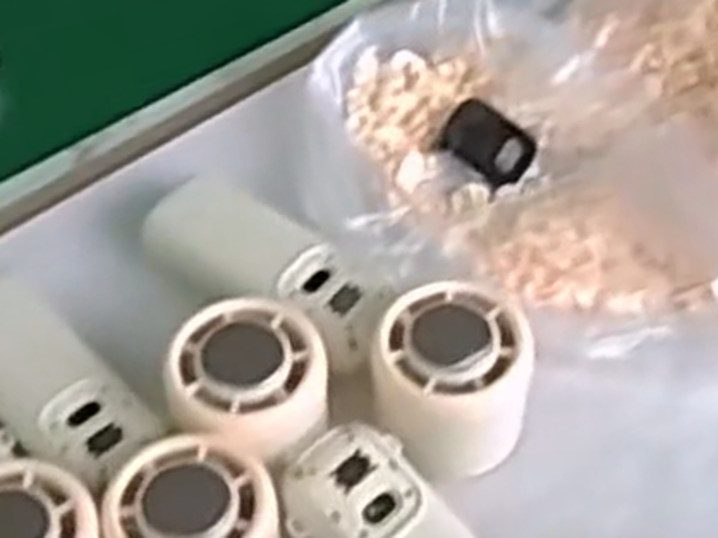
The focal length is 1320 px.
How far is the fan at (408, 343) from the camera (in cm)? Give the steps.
Edges: (187, 180), (517, 443)
True span ≈ 15.9 cm
Span in the image = sqrt((517 - 187)^2 + (443 - 180)^2) = 422 px
Depth = focal length * true span / span in the image = 1320 * 15.9 / 422 = 49.7 cm
